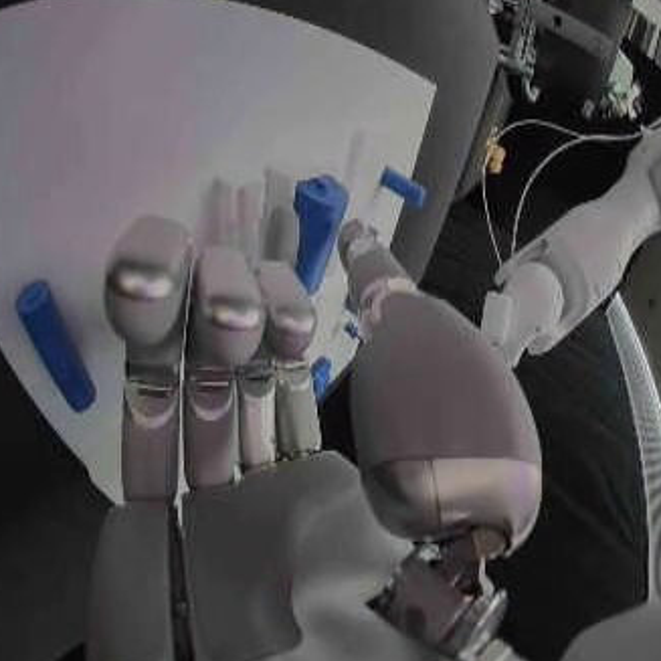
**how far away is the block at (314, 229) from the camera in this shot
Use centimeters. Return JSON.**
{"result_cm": 14.8}

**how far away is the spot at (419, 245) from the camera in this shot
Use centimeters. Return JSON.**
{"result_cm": 55.0}

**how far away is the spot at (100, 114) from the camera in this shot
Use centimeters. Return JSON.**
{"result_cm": 5.9}

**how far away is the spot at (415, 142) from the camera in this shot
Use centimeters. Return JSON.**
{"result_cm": 27.3}

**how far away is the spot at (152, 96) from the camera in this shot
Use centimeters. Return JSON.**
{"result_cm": 7.0}

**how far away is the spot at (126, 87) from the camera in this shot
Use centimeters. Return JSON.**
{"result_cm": 6.1}

